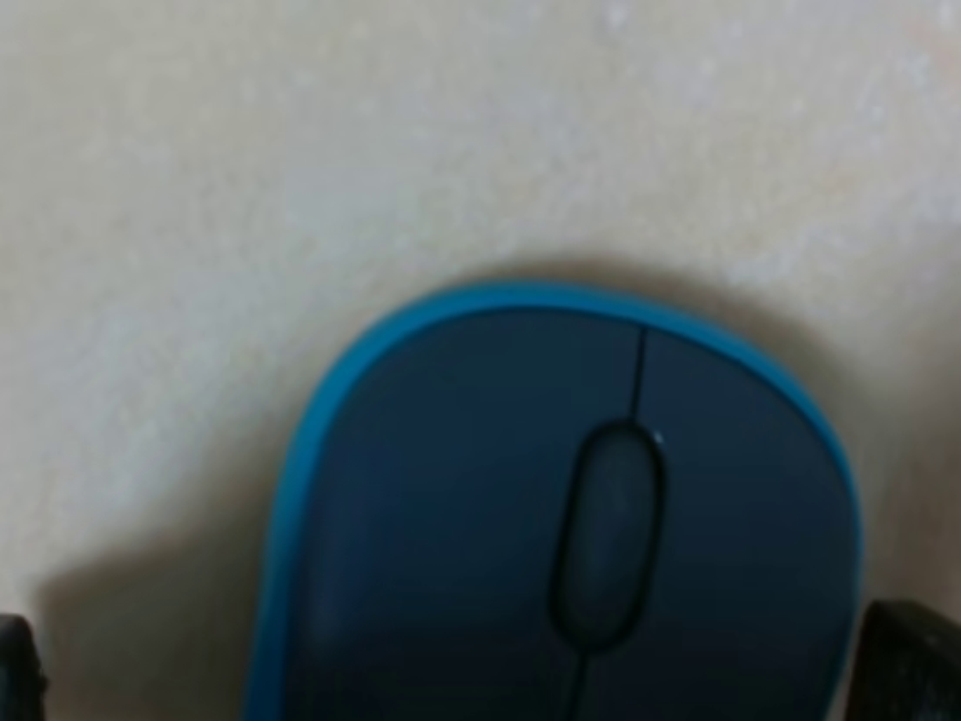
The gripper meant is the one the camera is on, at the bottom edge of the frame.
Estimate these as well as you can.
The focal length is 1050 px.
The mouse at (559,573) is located 31 millimetres from the end effector's fingertips.
